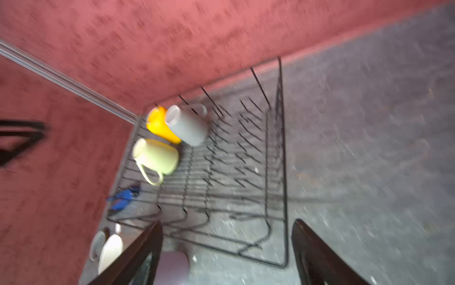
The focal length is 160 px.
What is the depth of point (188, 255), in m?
0.384
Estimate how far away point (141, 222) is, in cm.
51.1
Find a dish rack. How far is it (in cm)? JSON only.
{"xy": [218, 204], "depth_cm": 39.1}
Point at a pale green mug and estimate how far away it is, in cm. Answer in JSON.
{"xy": [154, 154], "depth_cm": 43.7}
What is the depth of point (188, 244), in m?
0.395
